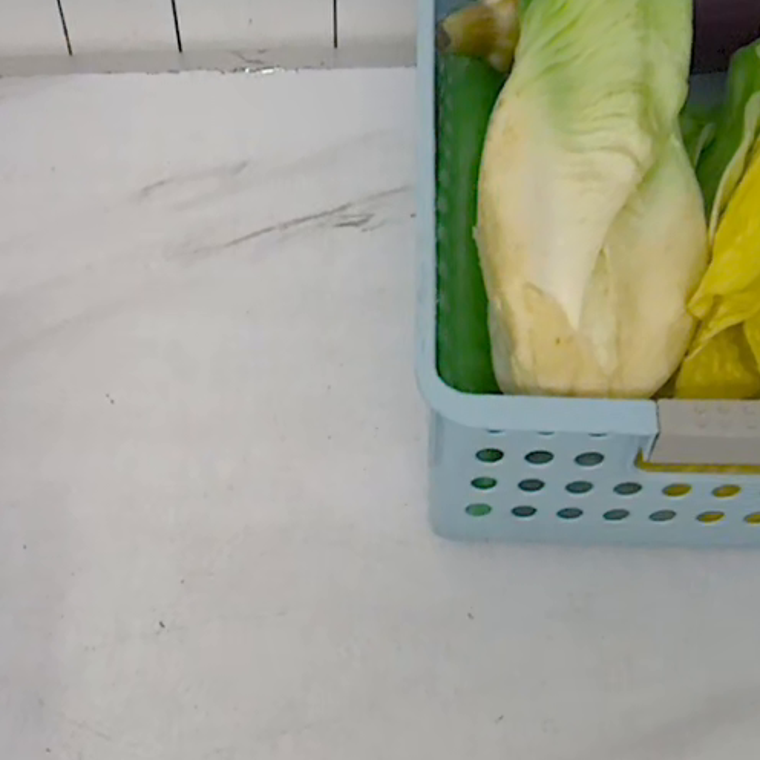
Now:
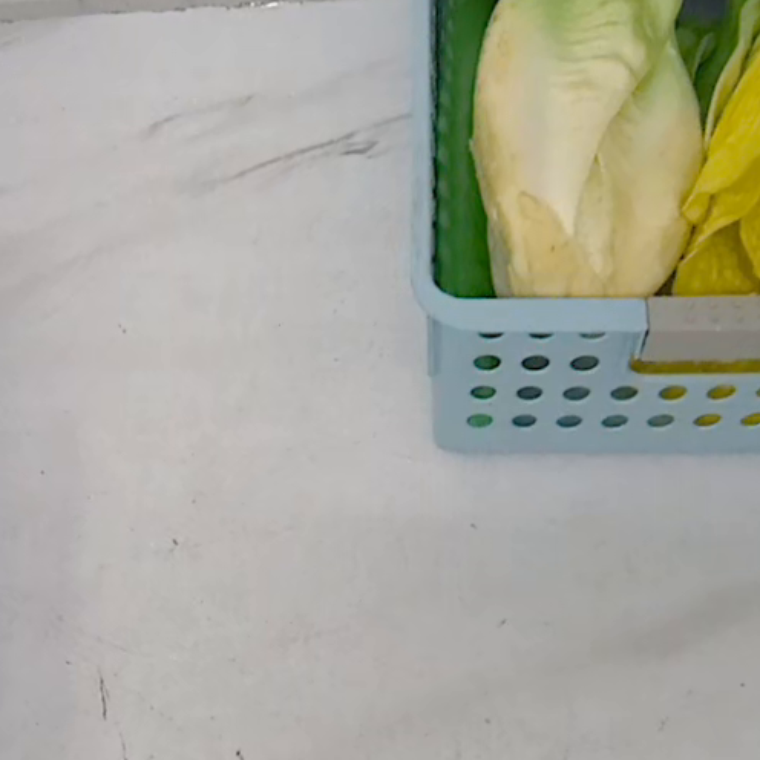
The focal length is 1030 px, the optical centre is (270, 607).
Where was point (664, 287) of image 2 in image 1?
[669, 383]
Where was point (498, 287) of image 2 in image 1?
[501, 378]
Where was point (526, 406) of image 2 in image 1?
[527, 497]
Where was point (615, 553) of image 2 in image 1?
[614, 649]
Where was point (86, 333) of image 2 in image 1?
[73, 402]
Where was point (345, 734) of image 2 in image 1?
out of view
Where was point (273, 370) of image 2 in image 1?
[265, 446]
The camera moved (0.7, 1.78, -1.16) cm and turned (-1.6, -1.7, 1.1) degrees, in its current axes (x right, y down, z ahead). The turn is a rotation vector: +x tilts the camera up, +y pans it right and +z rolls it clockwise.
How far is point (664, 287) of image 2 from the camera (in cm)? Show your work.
In image 1: (669, 383)
Lens distortion: small, but non-square pixels can throw off triangulation
Estimated depth ~ 32.9 cm
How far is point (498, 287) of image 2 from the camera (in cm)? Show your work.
In image 1: (501, 378)
Lens distortion: small, but non-square pixels can throw off triangulation
Estimated depth ~ 34.0 cm
